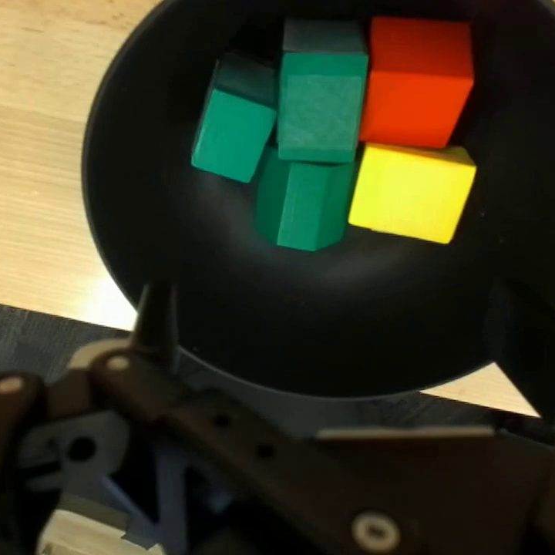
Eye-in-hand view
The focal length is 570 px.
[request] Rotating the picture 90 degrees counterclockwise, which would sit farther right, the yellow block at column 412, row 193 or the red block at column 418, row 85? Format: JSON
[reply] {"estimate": "the yellow block"}
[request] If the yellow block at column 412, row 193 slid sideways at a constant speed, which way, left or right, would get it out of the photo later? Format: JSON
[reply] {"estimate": "left"}
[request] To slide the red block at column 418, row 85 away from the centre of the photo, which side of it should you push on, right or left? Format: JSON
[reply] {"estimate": "left"}
